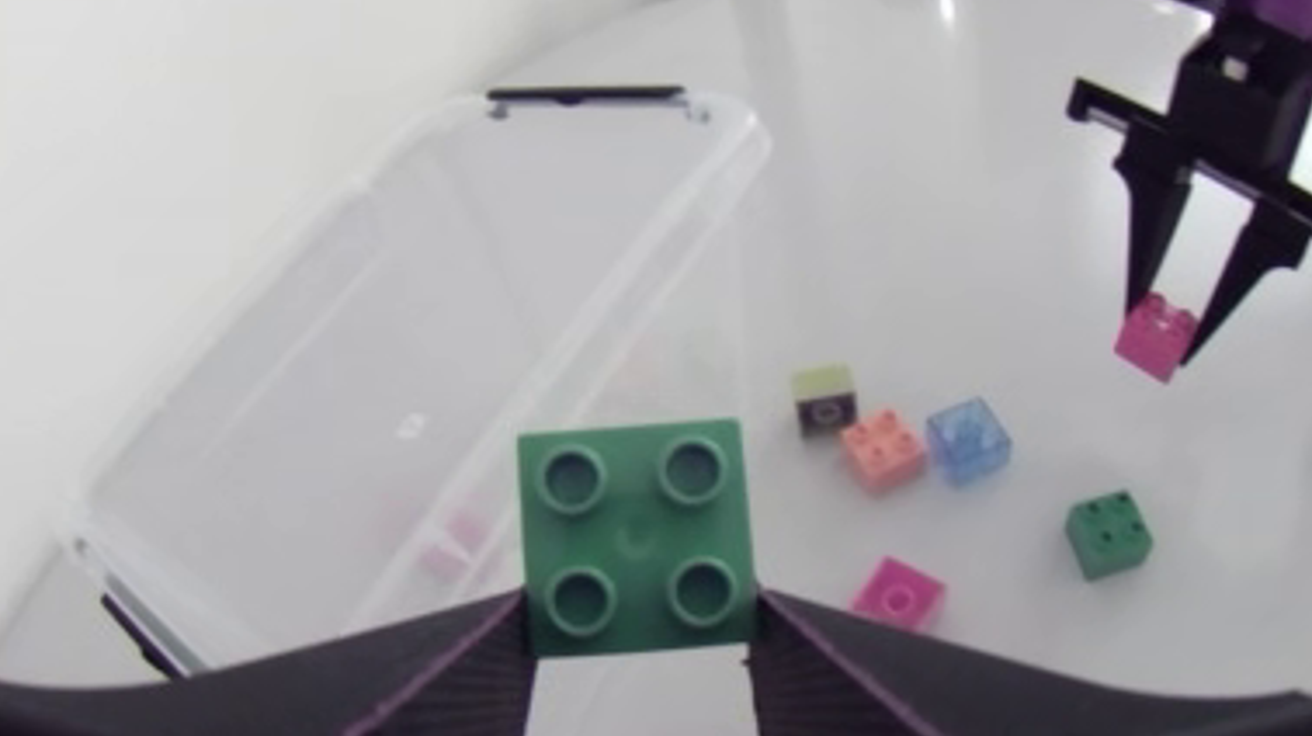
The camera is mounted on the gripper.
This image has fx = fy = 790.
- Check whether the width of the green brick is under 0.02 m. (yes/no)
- No
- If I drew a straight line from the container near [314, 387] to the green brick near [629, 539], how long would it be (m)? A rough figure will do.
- 0.28 m
